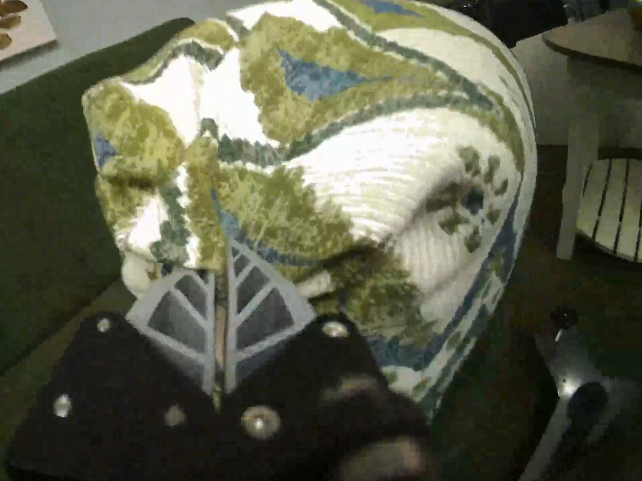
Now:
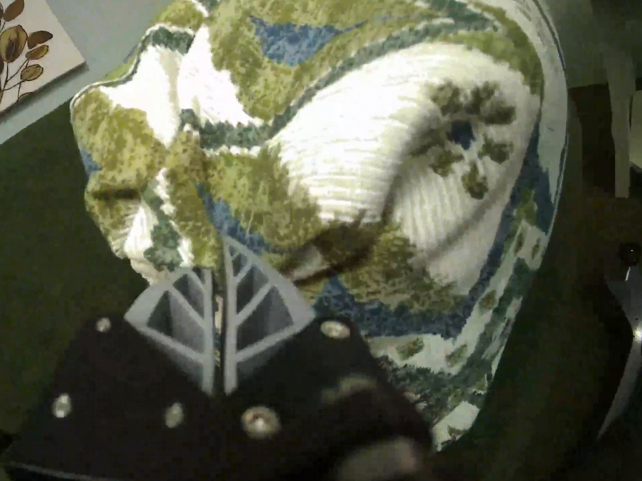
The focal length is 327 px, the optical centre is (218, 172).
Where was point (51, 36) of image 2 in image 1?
[25, 7]
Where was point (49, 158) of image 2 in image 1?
[8, 137]
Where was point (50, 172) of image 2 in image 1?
[7, 152]
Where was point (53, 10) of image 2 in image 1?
out of view
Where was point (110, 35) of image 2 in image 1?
[87, 15]
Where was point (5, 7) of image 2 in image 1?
out of view
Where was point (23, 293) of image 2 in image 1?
out of view
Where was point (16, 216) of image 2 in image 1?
out of view
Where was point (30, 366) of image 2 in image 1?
out of view
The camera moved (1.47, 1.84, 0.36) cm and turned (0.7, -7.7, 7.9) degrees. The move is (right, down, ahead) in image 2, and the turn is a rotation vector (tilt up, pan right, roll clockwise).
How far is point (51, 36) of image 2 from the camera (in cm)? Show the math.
Match in image 1: (25, 7)
Lens distortion: too large to triangulate
Depth ≈ 95.5 cm
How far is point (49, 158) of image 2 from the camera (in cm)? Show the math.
Match in image 1: (8, 137)
Lens distortion: too large to triangulate
Depth ≈ 62.3 cm
